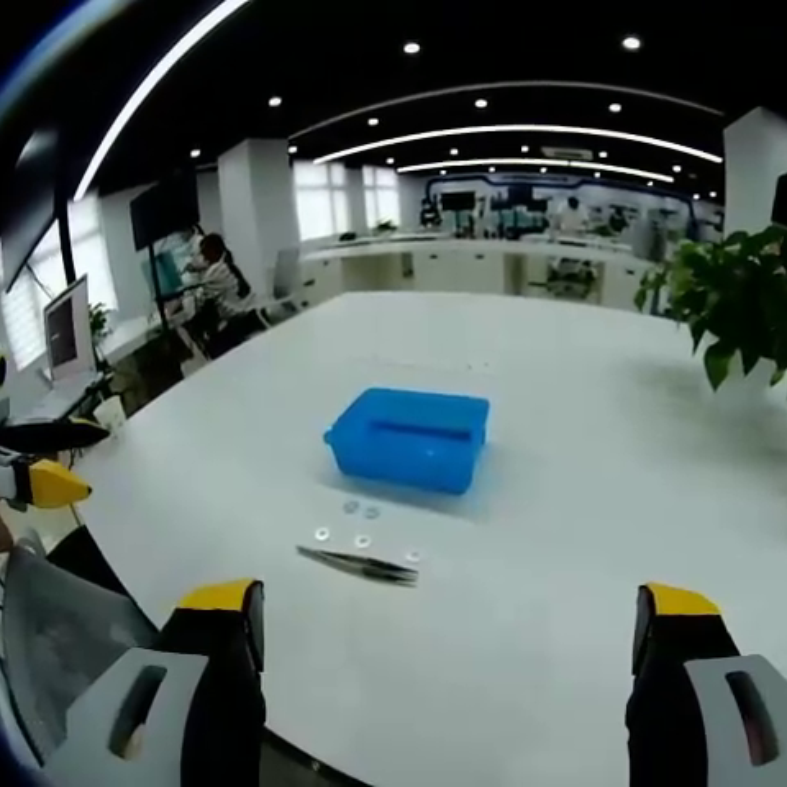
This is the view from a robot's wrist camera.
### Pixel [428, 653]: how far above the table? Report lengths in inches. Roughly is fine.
approximately 0 inches

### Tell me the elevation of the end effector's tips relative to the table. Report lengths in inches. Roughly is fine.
approximately 6 inches

